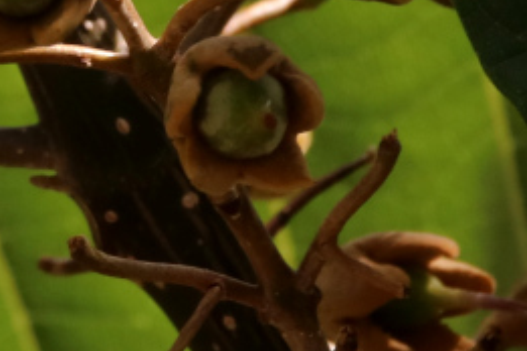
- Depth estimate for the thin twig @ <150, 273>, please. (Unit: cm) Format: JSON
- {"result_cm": 19.0}
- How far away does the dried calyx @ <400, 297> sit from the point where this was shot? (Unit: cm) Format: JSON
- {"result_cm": 21.3}
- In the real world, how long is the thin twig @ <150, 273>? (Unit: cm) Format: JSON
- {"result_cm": 1.7}
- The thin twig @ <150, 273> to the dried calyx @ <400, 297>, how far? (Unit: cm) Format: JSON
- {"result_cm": 3.1}
